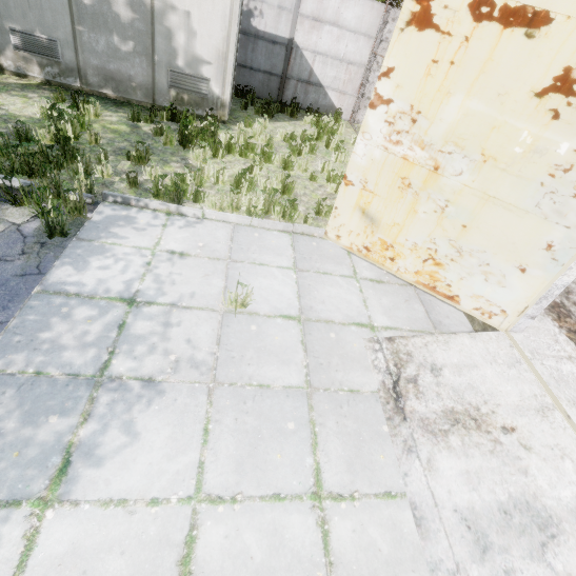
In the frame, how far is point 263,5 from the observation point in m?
10.3

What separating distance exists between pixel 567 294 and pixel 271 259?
16.8 feet

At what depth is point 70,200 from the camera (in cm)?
471

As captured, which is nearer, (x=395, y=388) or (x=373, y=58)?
(x=395, y=388)

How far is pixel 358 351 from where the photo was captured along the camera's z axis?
4.18 meters

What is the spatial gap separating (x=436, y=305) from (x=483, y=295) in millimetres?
971

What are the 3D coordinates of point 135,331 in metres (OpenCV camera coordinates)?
(-1.61, 0.45, 3.71)

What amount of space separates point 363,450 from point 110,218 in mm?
4548

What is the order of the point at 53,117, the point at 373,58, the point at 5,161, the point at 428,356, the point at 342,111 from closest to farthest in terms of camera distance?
the point at 428,356 < the point at 5,161 < the point at 53,117 < the point at 373,58 < the point at 342,111

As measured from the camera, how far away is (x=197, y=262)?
4729 mm

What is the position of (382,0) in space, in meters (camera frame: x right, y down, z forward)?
(4.05, -12.26, 13.45)

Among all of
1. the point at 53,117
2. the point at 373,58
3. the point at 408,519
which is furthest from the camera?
the point at 373,58

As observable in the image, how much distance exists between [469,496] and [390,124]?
3917 mm

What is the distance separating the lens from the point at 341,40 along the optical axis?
432 inches

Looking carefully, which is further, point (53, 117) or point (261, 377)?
point (53, 117)

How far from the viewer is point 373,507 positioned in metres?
2.94

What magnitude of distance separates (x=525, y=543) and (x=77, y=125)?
340 inches

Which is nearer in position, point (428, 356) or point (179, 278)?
point (428, 356)

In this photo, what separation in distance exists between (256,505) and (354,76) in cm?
1326

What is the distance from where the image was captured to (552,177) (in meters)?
3.30

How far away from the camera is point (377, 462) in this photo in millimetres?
3219

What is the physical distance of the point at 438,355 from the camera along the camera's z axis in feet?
13.6

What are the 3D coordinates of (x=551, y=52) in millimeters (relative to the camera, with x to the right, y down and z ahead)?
(2420, -2167, 2844)
